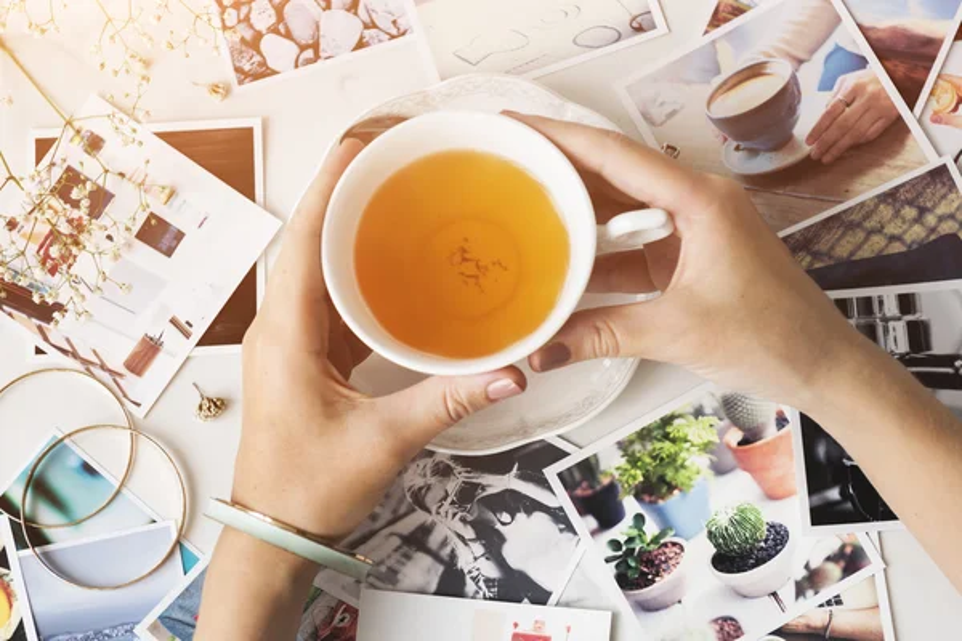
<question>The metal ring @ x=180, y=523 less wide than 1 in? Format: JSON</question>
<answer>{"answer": false}</answer>
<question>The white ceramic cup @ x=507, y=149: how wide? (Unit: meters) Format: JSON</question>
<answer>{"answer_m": 0.091}</answer>
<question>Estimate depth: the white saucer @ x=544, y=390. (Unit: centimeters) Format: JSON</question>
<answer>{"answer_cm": 47.5}</answer>
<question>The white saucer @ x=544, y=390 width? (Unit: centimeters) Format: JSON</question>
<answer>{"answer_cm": 14.9}</answer>
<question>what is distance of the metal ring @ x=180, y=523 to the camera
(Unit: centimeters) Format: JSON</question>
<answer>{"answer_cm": 48.9}</answer>
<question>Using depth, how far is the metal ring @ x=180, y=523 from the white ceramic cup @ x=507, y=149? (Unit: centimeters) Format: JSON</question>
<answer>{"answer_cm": 21.3}</answer>
